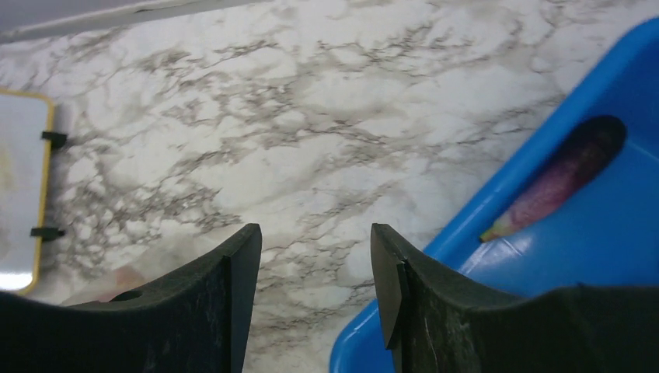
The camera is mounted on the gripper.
Left or right: where is the blue bin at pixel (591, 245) relative to the jaws? Answer: right
Robot, how far forward along the tool axis is the blue bin from your fingertips? Answer: 8.4 cm
